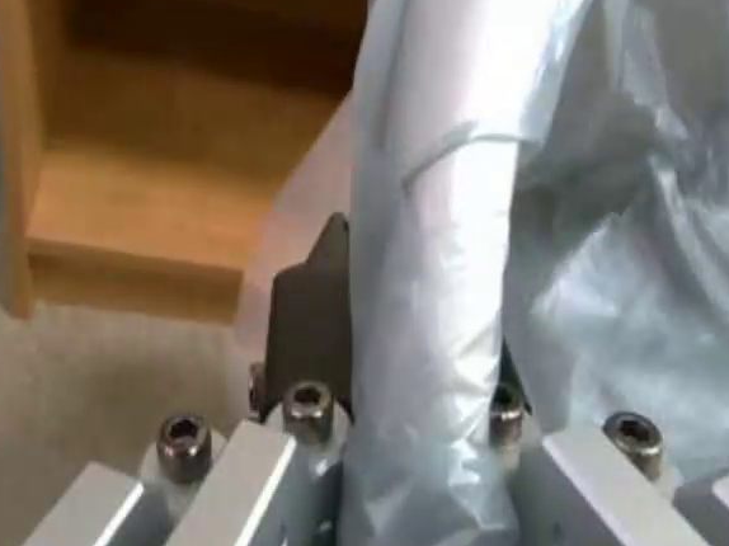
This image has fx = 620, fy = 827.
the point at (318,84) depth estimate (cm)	65
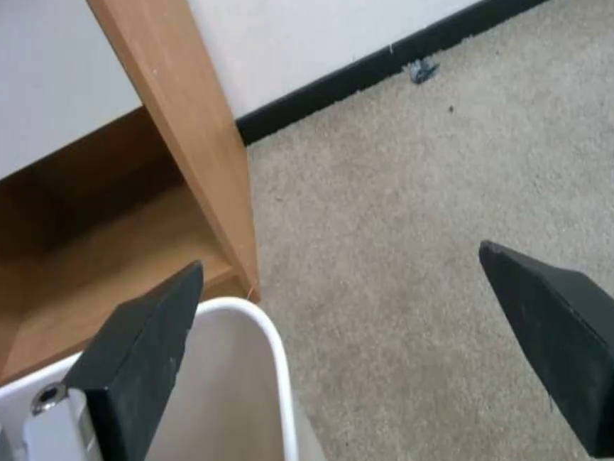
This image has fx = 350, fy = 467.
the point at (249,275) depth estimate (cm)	53
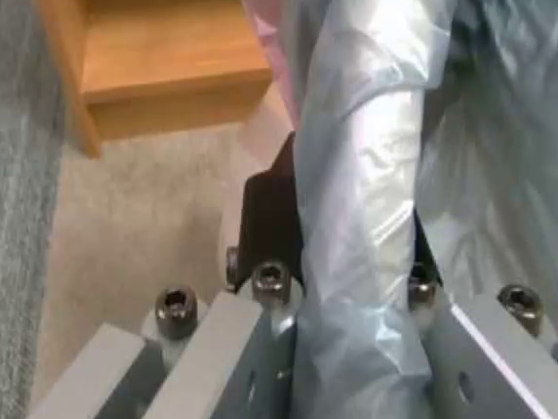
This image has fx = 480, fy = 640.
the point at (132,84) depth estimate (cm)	45
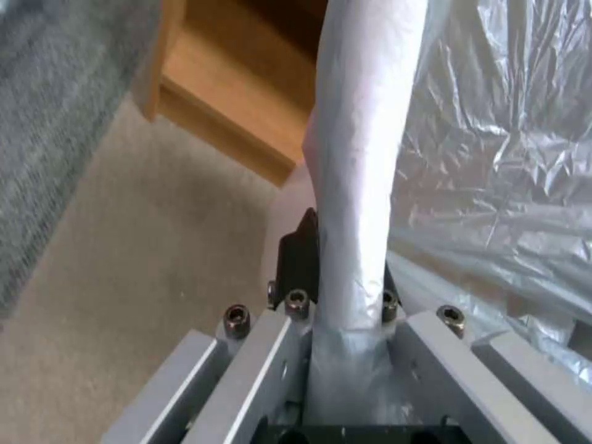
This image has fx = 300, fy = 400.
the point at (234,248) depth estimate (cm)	42
